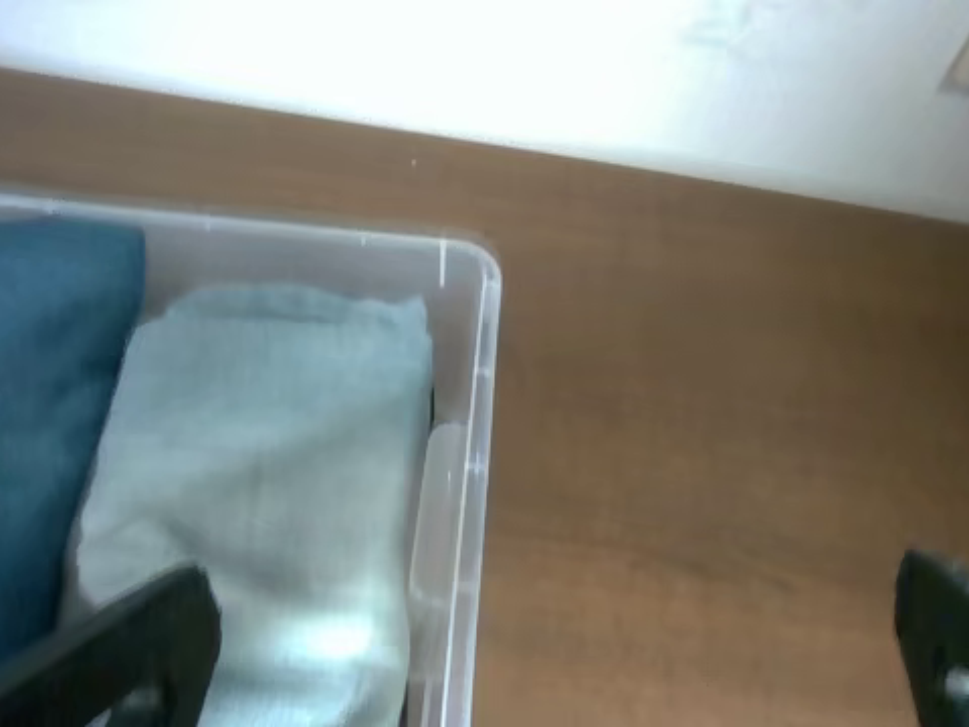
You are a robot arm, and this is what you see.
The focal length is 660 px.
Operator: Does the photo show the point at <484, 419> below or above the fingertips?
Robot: above
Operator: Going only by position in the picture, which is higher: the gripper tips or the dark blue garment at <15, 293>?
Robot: the dark blue garment at <15, 293>
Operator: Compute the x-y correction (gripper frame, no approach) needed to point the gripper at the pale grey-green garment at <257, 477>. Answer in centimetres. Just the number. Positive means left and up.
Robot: +11.9, -9.3
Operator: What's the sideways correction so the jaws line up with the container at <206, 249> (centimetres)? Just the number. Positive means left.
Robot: +17.6
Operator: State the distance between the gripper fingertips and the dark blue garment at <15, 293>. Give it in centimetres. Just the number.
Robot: 31.3
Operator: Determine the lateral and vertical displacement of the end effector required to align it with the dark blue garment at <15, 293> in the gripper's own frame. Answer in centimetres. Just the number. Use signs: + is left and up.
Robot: +23.4, -2.3
